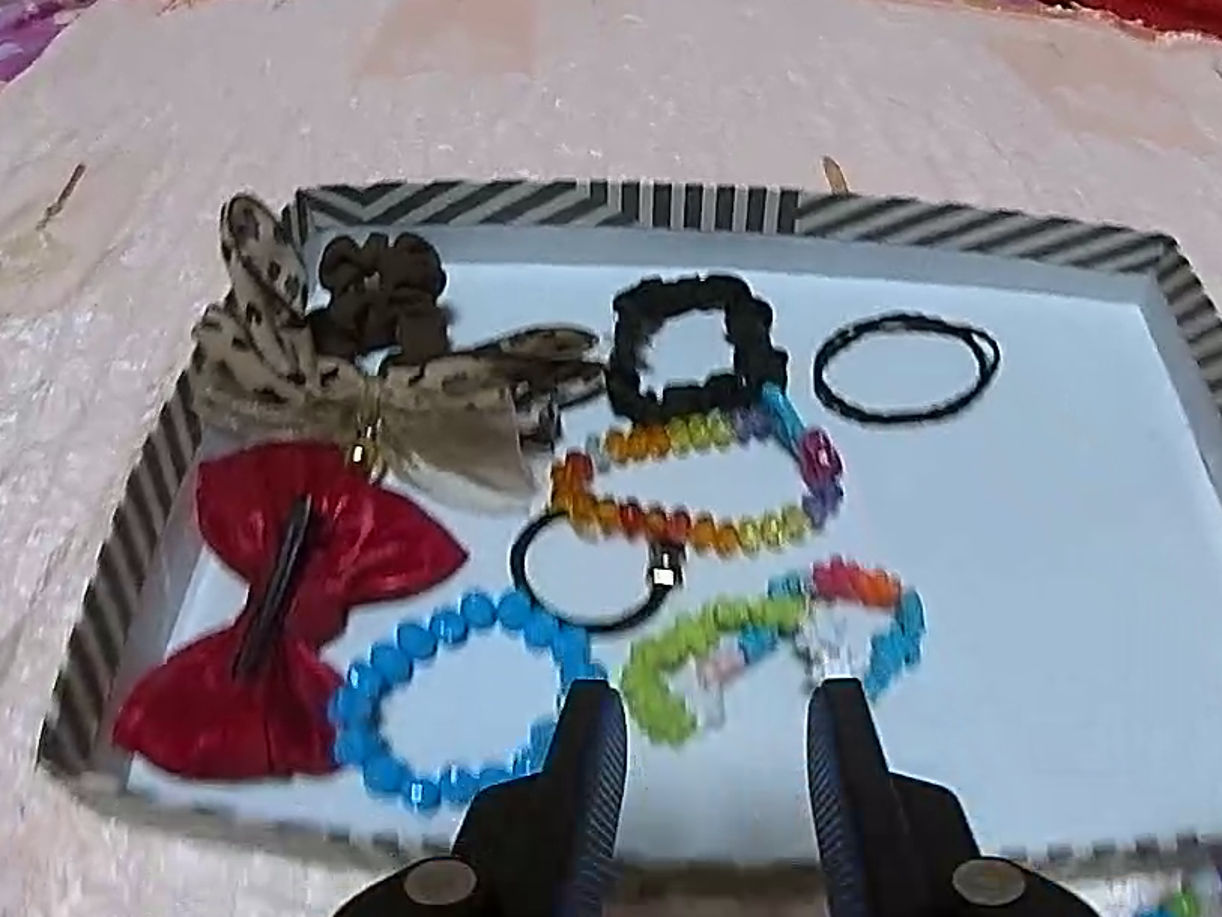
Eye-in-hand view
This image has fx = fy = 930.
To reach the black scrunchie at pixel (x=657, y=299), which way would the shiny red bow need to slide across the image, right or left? right
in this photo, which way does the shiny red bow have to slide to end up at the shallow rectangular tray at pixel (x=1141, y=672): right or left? right
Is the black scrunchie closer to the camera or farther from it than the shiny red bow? farther
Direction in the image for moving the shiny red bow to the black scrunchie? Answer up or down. up
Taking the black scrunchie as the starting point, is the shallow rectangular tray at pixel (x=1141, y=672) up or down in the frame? down
